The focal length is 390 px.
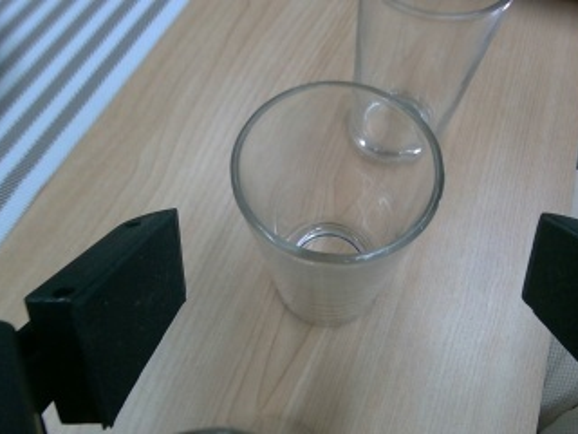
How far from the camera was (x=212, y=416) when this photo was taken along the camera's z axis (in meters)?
0.19

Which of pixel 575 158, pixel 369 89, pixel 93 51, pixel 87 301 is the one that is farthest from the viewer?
pixel 93 51

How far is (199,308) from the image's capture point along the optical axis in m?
0.21

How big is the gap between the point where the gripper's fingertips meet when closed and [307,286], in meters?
0.03

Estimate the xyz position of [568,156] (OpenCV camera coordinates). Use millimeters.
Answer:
(176, -38, 233)

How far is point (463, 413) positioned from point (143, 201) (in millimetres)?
208

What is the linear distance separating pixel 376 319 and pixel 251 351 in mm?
66

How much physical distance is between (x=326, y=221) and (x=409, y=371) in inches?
3.44

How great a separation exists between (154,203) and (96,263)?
0.567ft

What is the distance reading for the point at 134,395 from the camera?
197 mm

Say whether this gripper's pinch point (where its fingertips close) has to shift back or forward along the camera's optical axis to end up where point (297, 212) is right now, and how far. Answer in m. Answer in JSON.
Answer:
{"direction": "forward", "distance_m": 0.089}

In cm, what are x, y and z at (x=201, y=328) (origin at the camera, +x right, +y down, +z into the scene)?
(-4.5, 5.8, 20.8)

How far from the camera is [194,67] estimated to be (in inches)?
11.01

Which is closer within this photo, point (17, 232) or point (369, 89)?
point (369, 89)

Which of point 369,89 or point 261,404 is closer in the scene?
point 369,89

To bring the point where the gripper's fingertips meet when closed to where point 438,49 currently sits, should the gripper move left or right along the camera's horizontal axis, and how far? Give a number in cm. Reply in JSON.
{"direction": "right", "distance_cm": 4.1}

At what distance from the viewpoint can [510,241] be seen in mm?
214

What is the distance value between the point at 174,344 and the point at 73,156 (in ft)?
0.45

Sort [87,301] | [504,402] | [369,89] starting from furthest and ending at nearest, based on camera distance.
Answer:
[504,402] > [369,89] > [87,301]

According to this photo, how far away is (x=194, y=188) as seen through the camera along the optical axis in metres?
0.24

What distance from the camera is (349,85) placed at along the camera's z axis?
127mm

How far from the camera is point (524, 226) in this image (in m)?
0.22

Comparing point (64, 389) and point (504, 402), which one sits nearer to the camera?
point (64, 389)

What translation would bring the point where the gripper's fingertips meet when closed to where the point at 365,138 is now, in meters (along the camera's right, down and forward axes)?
(0.011, -0.037, 0.034)

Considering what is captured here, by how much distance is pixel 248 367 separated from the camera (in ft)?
0.65

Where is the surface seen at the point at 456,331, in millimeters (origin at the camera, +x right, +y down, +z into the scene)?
(87, 60, 197)

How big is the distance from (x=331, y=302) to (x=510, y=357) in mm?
112
